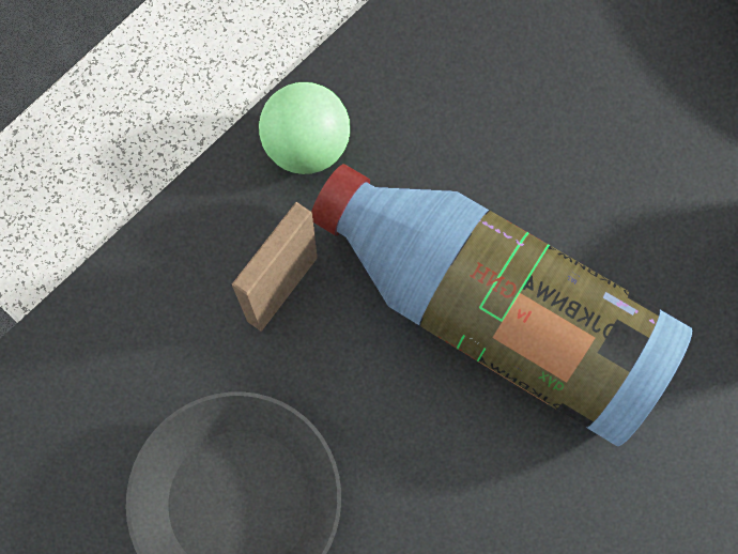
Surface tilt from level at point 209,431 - 55°
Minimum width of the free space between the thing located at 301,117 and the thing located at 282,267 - 0.032 m
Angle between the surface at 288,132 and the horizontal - 35°
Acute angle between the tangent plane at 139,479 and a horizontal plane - 64°
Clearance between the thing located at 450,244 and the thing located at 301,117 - 0.010 m
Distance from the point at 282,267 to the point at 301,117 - 0.072 m
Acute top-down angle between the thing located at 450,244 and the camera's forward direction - 60°
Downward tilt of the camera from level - 73°
